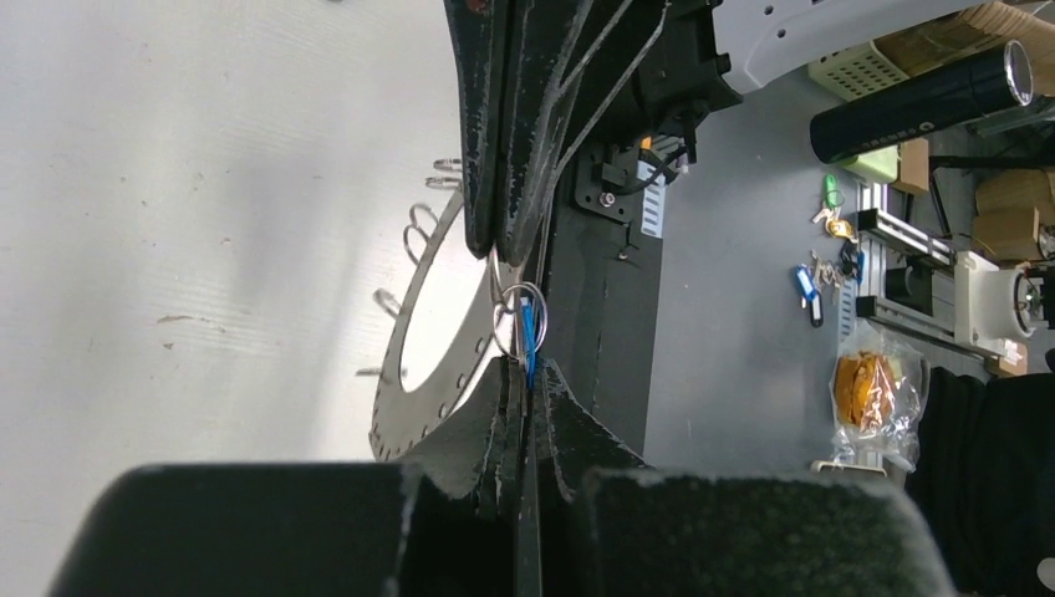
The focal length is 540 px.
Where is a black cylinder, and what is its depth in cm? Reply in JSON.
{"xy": [979, 86], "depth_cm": 56.7}
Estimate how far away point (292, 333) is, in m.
0.358
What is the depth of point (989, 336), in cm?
86.1
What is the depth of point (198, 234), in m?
0.333
